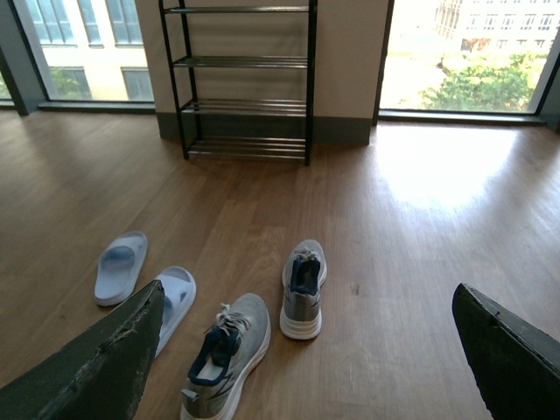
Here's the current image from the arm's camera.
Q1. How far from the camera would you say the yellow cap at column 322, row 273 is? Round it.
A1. I don't see the yellow cap anywhere in the frame.

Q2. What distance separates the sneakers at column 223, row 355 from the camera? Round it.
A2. 0.5 m.

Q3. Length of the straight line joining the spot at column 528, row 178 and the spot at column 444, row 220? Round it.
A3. 0.5 m.

